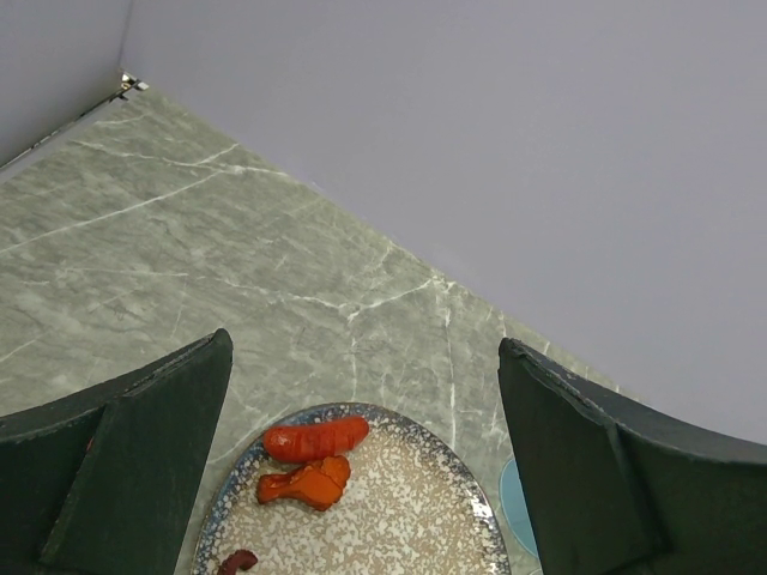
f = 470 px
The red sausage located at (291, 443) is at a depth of 351 mm.
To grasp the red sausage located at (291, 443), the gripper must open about 26 mm.
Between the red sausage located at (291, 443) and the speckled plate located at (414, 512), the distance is 135 mm.
